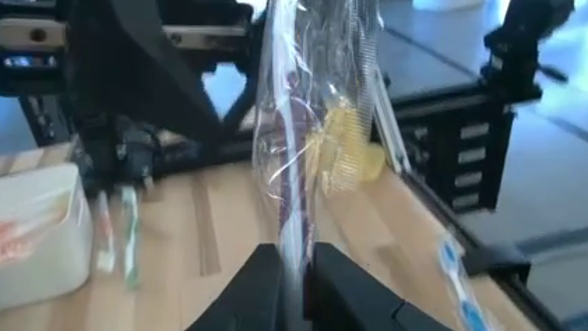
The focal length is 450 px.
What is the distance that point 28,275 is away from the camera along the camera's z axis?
40.5 centimetres

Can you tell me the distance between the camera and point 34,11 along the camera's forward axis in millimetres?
179

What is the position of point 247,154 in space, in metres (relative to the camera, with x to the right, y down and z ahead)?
(-0.066, -0.015, 0.635)

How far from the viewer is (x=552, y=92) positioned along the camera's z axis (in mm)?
2815

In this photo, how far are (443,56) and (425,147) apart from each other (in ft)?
9.56

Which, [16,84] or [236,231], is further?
[236,231]

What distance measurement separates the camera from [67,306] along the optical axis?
418mm

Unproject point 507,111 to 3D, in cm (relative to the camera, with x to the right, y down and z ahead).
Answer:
(31.5, -8.0, 69.9)

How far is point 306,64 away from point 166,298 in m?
0.35

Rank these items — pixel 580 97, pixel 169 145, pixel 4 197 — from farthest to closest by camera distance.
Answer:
pixel 580 97
pixel 169 145
pixel 4 197

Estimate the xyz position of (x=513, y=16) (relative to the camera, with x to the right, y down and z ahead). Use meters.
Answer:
(0.302, -0.206, 0.658)

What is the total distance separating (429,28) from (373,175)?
12.374 ft

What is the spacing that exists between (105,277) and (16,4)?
0.34m

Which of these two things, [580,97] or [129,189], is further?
[580,97]

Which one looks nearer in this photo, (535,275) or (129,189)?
(129,189)

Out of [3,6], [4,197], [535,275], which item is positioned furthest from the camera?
[535,275]

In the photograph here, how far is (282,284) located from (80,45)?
147mm

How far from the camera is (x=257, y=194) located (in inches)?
22.10

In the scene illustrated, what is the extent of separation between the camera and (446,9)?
4390mm

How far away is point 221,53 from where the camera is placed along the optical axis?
0.23m

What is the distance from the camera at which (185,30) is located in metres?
0.22

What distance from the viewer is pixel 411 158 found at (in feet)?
2.32

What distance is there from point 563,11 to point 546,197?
4.885 ft
